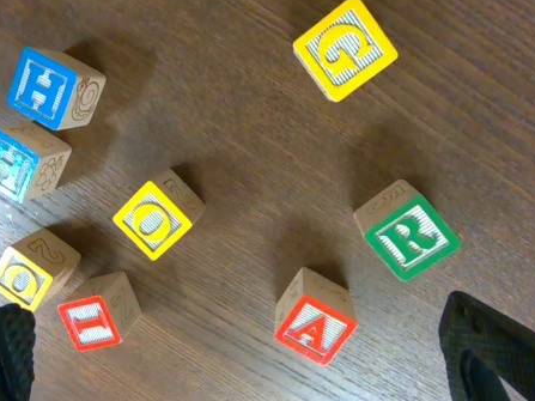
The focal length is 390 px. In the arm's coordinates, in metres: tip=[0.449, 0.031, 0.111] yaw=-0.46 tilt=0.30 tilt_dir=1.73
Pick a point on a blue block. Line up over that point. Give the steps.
Blue block: at (46, 79)
Going straight down, the gripper lands at: (262, 203)
Offset right in the picture ~ -0.101 m
Offset up in the picture ~ 0.063 m
Picture right, in the arm's axes = (cos(yaw), sin(yaw)) = (cos(-0.46), sin(-0.46)) = (0.896, -0.444)
Picture up, in the arm's axes = (-sin(yaw), cos(yaw)) = (0.444, 0.896)
Move = offset right * picture right + offset up * picture up = -0.101 * (0.896, -0.444) + 0.063 * (0.444, 0.896) = (-0.063, 0.101) m
Target = tip + move = (0.449, 0.031) + (-0.063, 0.101) = (0.386, 0.132) m
Length of the move = sqrt((-0.063)**2 + 0.101**2) = 0.119 m
Lined up before the move (within 0.02 m)? 0.119 >= 0.02, so no
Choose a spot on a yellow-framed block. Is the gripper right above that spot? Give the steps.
Yellow-framed block: at (162, 207)
Going straight down, the gripper lands at: (262, 203)
Offset right in the picture ~ -0.046 m
Offset up in the picture ~ 0.003 m
Picture right, in the arm's axes = (cos(yaw), sin(yaw)) = (cos(-0.46), sin(-0.46)) = (0.896, -0.444)
Picture up, in the arm's axes = (-sin(yaw), cos(yaw)) = (0.444, 0.896)
Move = offset right * picture right + offset up * picture up = -0.046 * (0.896, -0.444) + 0.003 * (0.444, 0.896) = (-0.040, 0.023) m
Target = tip + move = (0.449, 0.031) + (-0.040, 0.023) = (0.409, 0.054) m
Length of the move = sqrt((-0.040)**2 + 0.023**2) = 0.046 m
Lined up (within 0.02 m)? 0.046 >= 0.02, so no
